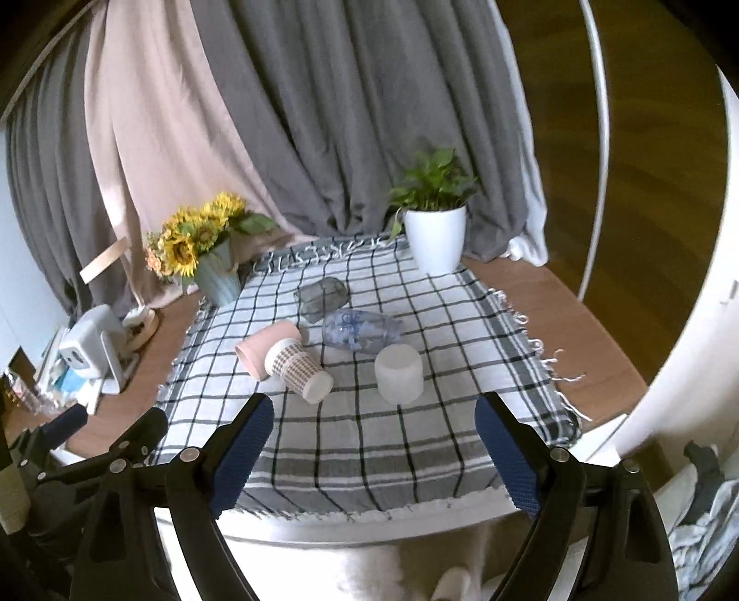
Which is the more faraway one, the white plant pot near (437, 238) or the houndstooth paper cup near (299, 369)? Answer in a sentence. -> Seen from the camera, of the white plant pot near (437, 238) and the houndstooth paper cup near (299, 369) the further one is the white plant pot.
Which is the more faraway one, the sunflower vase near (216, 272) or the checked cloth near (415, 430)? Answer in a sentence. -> Seen from the camera, of the sunflower vase near (216, 272) and the checked cloth near (415, 430) the further one is the sunflower vase.
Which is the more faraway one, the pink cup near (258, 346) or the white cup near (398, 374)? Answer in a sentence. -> Seen from the camera, of the pink cup near (258, 346) and the white cup near (398, 374) the further one is the pink cup.
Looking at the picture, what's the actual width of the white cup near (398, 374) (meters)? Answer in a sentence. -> The breadth of the white cup near (398, 374) is about 0.062 meters.
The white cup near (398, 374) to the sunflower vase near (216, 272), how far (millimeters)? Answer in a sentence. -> In the real scene, the white cup near (398, 374) and the sunflower vase near (216, 272) are separated by 518 millimeters, point to point.
